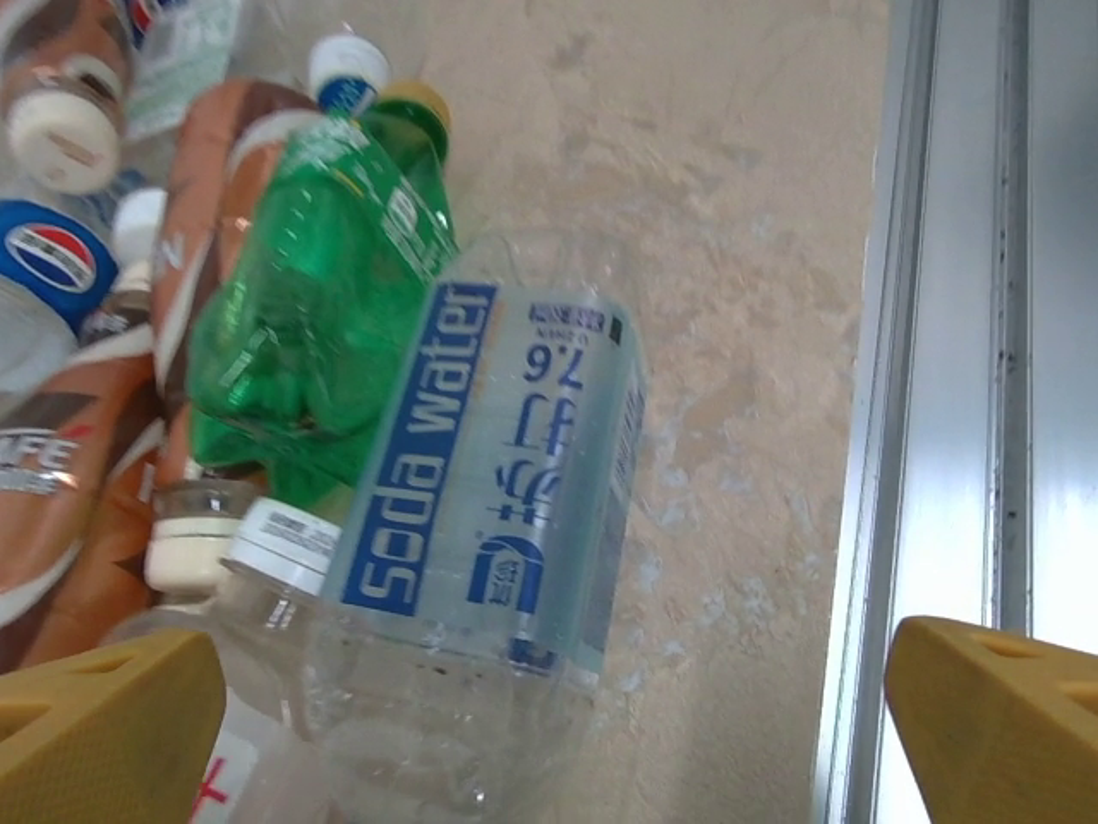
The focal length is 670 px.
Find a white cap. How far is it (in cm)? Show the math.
Position in the image: (52, 121)
Edges: (63, 91), (63, 191)
Span in pixels = 191 - 91 = 100 px
Real span ≈ 3.4 cm
Depth = focal length * real span / span in pixels = 670 * 3.4 / 100 = 22.8 cm
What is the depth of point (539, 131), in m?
0.264
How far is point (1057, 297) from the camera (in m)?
0.189
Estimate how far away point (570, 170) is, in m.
0.249
